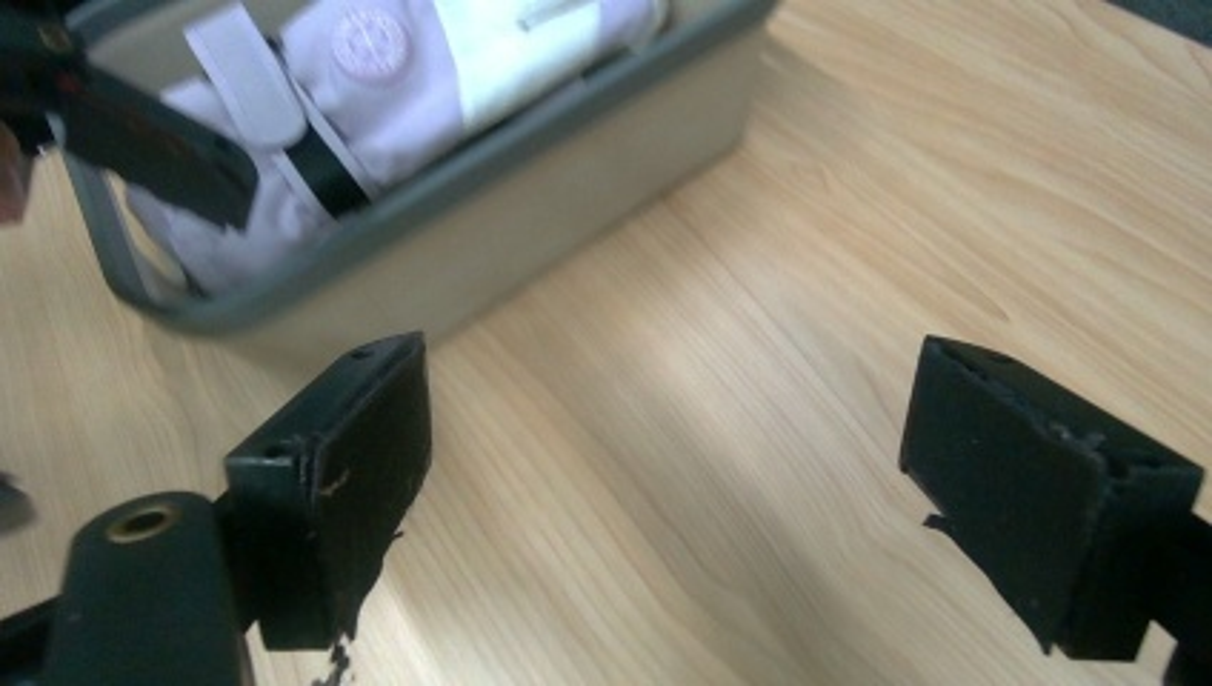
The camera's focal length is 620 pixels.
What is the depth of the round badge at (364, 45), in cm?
24.3
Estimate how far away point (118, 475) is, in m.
0.253
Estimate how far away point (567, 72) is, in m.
0.260
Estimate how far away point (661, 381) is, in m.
0.250
